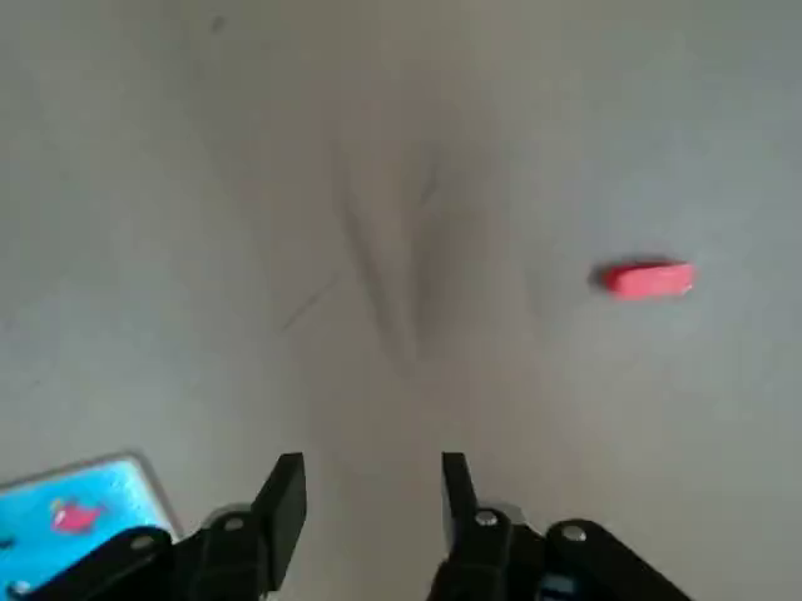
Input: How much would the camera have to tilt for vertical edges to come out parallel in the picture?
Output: 76 deg
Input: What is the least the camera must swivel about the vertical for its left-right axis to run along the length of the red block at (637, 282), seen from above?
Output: 3 deg
